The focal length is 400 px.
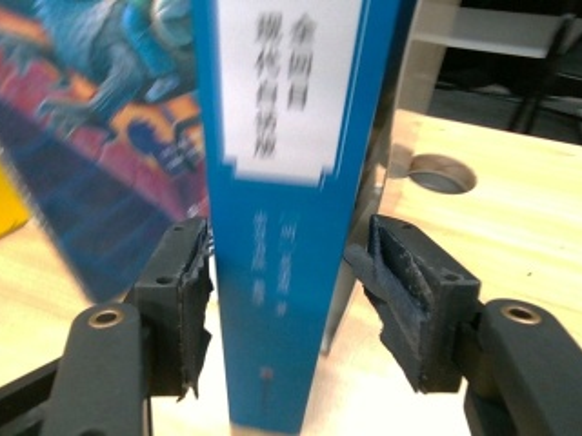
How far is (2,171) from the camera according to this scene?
0.671 ft

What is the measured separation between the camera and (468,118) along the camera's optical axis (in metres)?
1.72

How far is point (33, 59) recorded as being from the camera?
5.76 inches

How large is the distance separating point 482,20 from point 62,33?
5.911ft

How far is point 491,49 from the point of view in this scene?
5.401 ft

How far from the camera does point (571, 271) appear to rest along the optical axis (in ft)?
0.75

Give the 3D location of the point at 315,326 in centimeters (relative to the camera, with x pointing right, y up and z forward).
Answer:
(0.5, -2.4, 8.9)

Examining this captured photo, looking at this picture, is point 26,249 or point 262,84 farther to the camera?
point 26,249

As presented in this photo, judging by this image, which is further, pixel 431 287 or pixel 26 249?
pixel 26 249

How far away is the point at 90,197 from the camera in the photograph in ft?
0.56

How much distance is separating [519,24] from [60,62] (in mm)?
1820

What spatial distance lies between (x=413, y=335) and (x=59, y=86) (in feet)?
0.53

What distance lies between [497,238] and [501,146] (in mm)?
115

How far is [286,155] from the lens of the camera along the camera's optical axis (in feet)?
0.26

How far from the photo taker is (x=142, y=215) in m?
0.20

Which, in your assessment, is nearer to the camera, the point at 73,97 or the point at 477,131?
the point at 73,97

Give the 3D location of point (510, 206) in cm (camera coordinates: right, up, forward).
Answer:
(14.1, 0.8, 26.8)

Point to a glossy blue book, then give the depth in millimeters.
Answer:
[284,226], 73 millimeters
